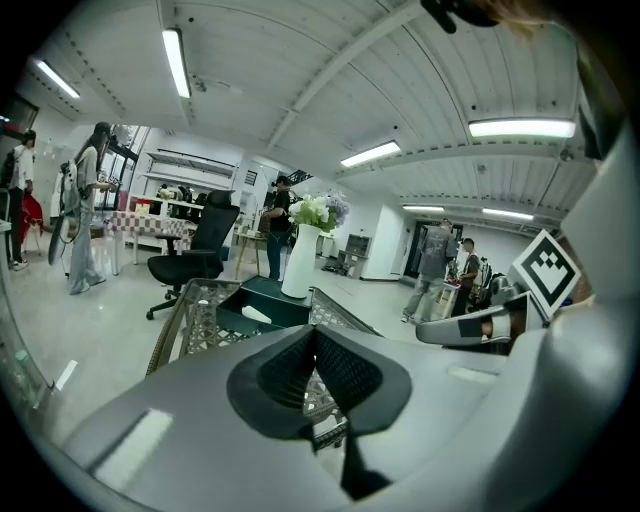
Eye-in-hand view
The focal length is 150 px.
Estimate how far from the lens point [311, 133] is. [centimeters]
The depth is 243.0 cm.

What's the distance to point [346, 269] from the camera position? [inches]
I'd say 178.6 in.

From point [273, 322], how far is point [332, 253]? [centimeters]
Estimated: 498.7 cm.

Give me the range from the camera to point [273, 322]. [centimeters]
It's roughly 45.0 cm from the lens.

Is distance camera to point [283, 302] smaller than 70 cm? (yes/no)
Yes

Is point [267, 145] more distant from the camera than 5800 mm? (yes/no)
No

